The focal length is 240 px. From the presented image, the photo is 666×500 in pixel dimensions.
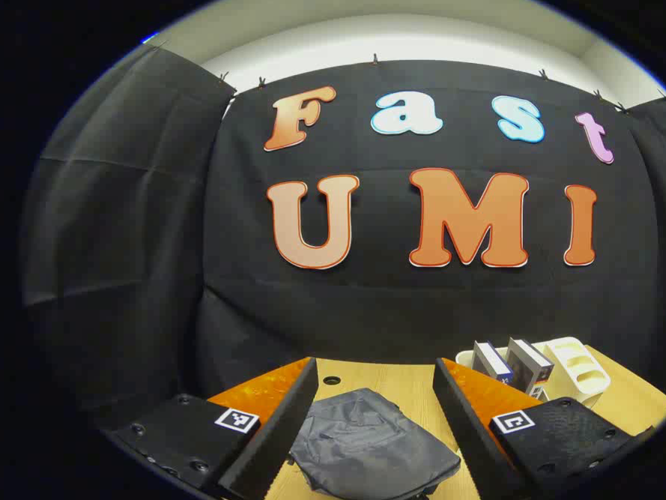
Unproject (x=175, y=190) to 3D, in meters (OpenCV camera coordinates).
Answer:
(-0.626, -0.265, 0.762)

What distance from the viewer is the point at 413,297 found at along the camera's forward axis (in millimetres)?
664

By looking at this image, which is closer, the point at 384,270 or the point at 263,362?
the point at 384,270

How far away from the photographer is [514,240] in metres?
0.570

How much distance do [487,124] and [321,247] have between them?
0.780 m

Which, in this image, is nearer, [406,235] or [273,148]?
[406,235]

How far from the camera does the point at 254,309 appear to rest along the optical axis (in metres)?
0.854

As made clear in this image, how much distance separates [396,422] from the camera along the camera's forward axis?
383 millimetres

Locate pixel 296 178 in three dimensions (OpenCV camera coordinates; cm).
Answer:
(-13.4, -27.9, 79.4)

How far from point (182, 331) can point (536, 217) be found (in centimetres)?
134.9

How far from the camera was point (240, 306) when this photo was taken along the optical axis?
0.874 meters

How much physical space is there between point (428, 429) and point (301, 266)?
651 millimetres

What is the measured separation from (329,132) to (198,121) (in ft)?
1.994

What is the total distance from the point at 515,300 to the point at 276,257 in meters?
0.807

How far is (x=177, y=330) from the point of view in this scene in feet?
2.431

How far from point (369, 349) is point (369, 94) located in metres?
1.076

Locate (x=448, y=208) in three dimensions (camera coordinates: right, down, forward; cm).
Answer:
(33.4, -14.5, 63.5)

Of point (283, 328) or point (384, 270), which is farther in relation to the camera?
point (283, 328)

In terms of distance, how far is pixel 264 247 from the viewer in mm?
833

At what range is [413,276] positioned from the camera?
659mm

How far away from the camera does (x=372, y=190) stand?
708mm
